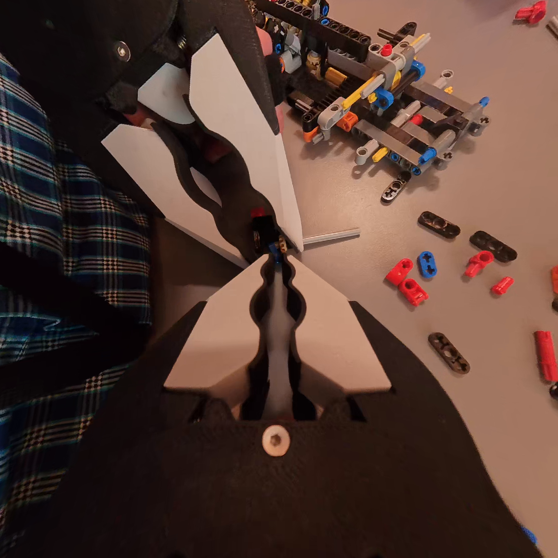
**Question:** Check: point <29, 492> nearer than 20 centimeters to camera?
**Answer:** Yes.

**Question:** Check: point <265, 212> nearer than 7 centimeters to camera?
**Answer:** No.

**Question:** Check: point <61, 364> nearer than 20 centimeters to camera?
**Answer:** Yes.

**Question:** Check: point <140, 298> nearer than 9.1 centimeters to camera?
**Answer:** No.

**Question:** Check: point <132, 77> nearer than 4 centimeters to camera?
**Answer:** No.

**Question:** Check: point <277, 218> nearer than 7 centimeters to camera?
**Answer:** No.

